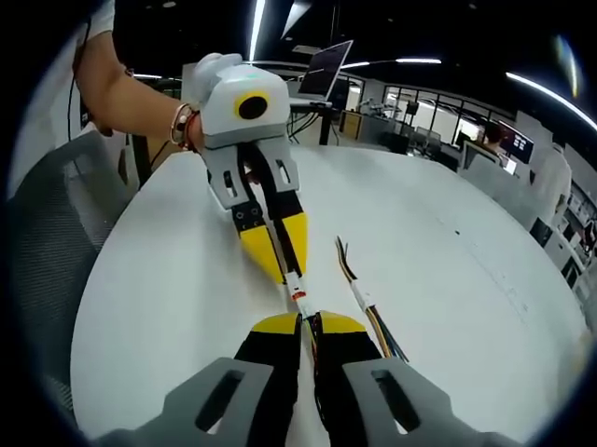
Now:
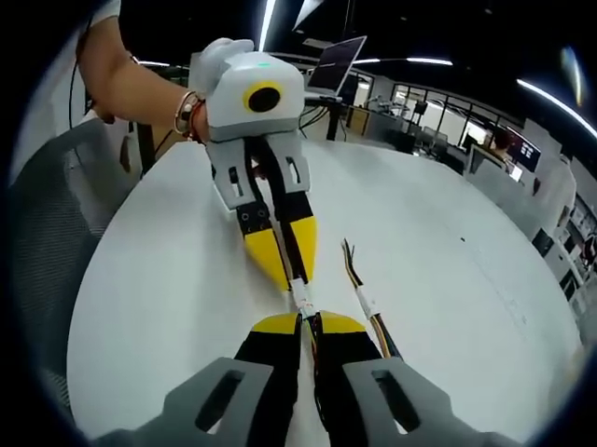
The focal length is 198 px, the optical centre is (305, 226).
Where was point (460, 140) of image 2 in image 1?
[453, 137]
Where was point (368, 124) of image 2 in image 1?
[361, 127]
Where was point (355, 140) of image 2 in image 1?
[348, 143]
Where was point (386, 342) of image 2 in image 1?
[384, 336]
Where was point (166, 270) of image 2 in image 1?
[167, 273]
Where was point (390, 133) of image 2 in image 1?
[383, 136]
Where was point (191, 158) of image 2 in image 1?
[187, 168]
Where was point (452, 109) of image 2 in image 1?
[444, 107]
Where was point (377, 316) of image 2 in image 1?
[372, 308]
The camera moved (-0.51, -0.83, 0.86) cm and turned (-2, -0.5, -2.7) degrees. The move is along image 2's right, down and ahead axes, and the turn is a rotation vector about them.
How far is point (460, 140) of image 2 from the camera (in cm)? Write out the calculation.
In image 1: (453, 137)
Lens distortion: too large to triangulate
Estimated depth ~ 367.3 cm
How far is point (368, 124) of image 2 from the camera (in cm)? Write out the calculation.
In image 1: (361, 127)
Lens distortion: too large to triangulate
Estimated depth ~ 415.1 cm
